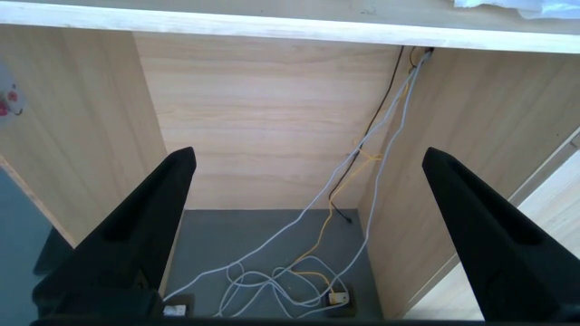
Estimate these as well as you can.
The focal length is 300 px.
Let me know the depth of the bench near <227, 21>.
About 26.4 centimeters
distance from camera to pixel <265, 52>?
About 84.5 centimeters
In this photo, does the small plug near <337, 297> lie less than 70 centimeters from the point the shot was taken from? Return a boolean.
False
what depth is the grey floor near <263, 230> at
About 129.2 centimeters
Give me the range from the camera to the pale wooden back panel near <254, 118>.
About 100.3 centimeters
How far away from the viewer does pixel <312, 100> sit?
About 96.6 centimeters
Compare the depth of pixel <408, 251> and pixel <342, 215>; which is closer to the camera?
Pixel <408, 251>
